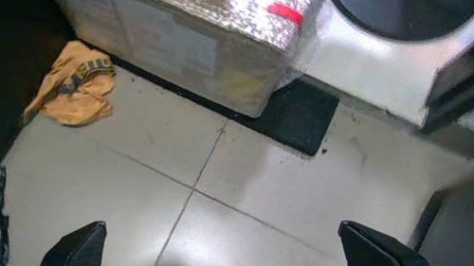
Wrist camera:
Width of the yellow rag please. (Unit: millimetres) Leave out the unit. 130
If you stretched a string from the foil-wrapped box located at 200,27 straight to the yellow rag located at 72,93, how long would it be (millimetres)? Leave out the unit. 322
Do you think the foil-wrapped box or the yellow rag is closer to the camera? foil-wrapped box
